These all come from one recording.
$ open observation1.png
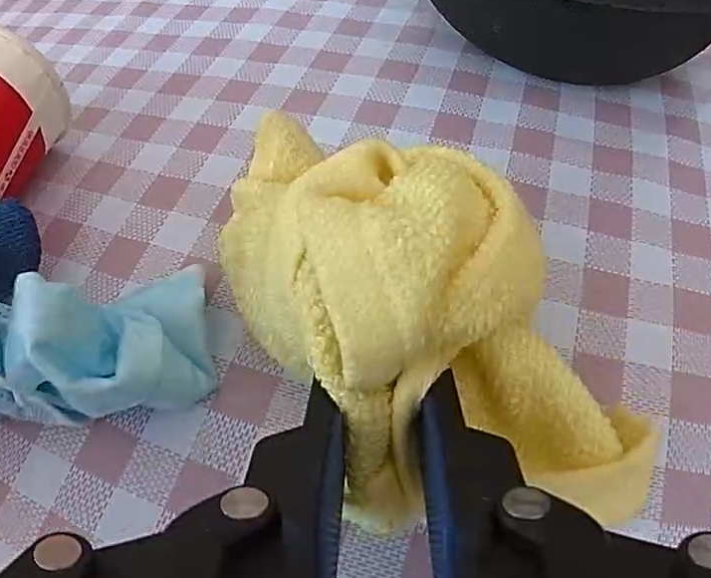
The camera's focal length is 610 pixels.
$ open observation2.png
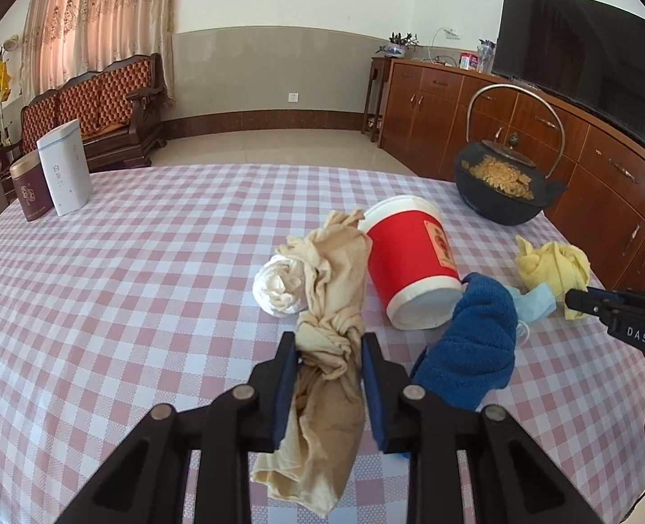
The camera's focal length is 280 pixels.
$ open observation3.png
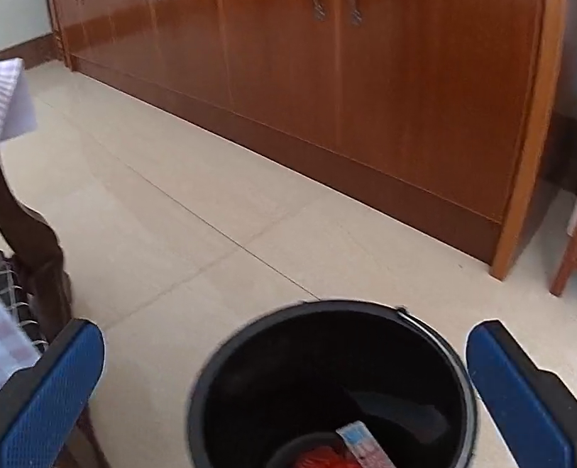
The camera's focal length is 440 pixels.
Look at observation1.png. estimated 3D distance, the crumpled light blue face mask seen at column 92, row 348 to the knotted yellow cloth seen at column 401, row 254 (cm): 6.9
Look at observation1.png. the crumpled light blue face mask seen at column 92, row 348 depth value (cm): 12.3
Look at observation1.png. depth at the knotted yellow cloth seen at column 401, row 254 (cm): 11.1
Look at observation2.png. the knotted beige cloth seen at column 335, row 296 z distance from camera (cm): 11.7
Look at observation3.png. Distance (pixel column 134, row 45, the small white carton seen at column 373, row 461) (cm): 148.8
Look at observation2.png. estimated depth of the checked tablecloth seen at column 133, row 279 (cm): 19.4
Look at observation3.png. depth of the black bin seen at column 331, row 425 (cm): 52.5
